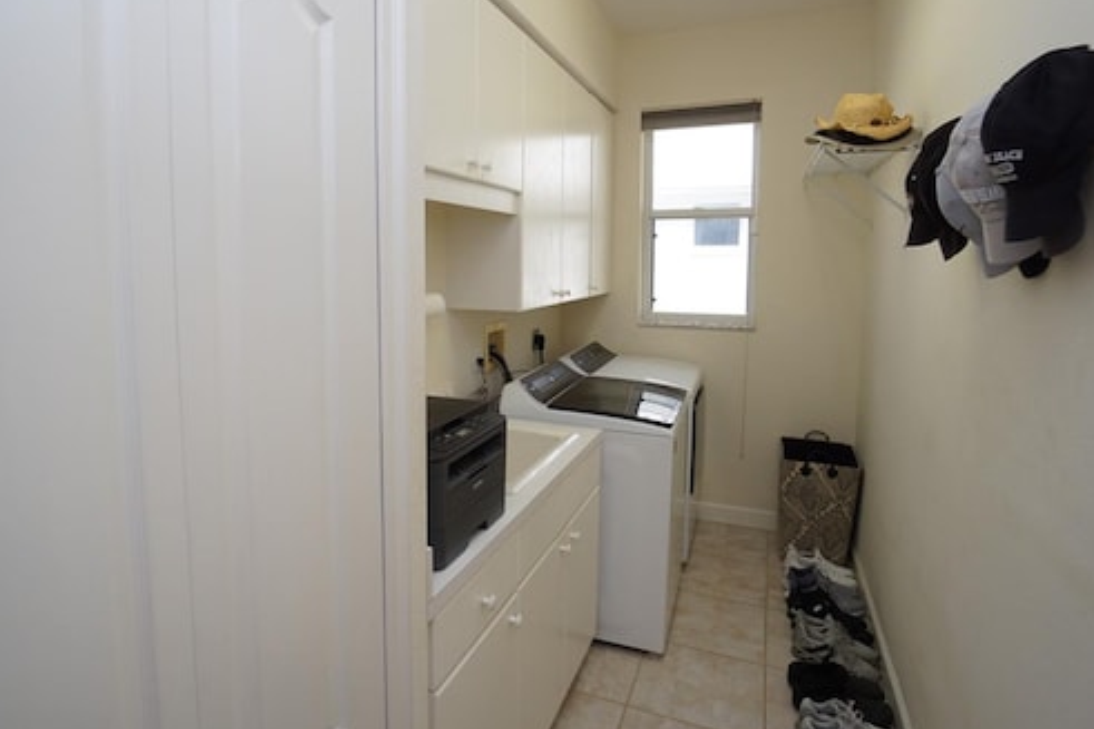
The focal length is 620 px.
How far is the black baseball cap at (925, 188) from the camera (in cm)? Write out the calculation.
Edges: (936, 127), (946, 261)
Actual span across the view ≈ 28.4 cm
Span in the image = √((946 − 936)² + (261 − 127)²) = 134 px
Depth = focal length × actual span / span in the image = 620 × 28.4 / 134 = 131.4 cm
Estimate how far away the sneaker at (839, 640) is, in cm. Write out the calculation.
Edges: (792, 645), (879, 654)
Actual span across the view ≈ 33.1 cm
Span in the image = √((879 − 792)² + (654 − 645)²) = 87 px
Depth = focal length × actual span / span in the image = 620 × 33.1 / 87 = 235.9 cm
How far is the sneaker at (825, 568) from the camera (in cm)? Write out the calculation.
Edges: (783, 559), (857, 580)
Actual span across the view ≈ 34.4 cm
Span in the image = √((857 − 783)² + (580 − 559)²) = 77 px
Depth = focal length × actual span / span in the image = 620 × 34.4 / 77 = 277.0 cm
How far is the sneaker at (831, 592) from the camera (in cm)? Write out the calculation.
Edges: (786, 587), (865, 600)
Actual span across the view ≈ 33.6 cm
Span in the image = √((865 − 786)² + (600 − 587)²) = 80 px
Depth = focal length × actual span / span in the image = 620 × 33.6 / 80 = 260.4 cm
